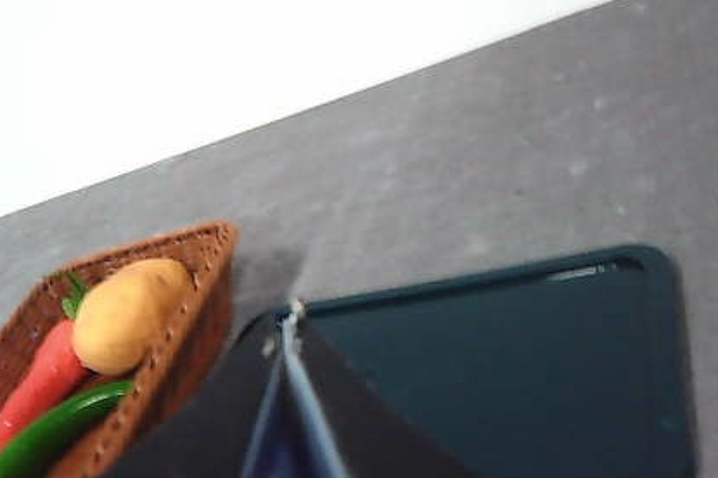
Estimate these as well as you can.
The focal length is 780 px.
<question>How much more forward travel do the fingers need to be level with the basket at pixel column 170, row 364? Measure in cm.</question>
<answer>27.3 cm.</answer>
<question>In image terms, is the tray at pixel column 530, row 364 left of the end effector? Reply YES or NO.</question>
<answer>NO.</answer>
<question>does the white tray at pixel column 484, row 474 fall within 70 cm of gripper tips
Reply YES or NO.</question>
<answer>I don't see a white tray.</answer>
